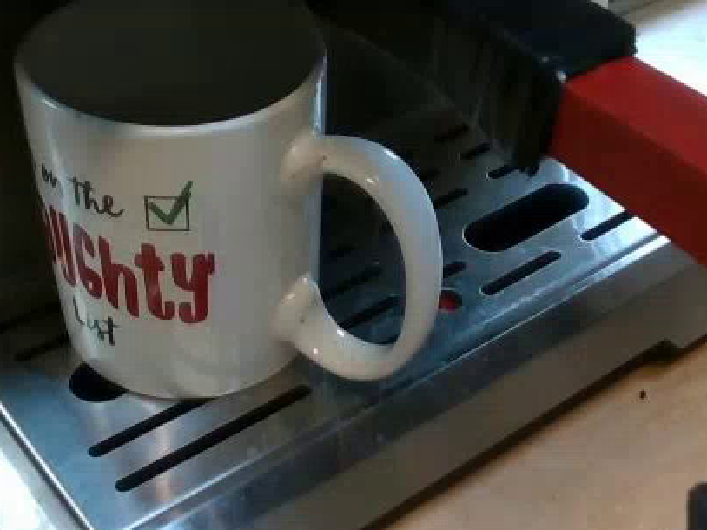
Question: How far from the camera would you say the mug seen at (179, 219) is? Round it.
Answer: About 0.27 meters.

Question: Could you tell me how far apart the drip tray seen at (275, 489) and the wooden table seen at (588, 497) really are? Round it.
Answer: About 0.13 meters.

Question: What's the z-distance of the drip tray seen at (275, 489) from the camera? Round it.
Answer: About 0.29 meters.

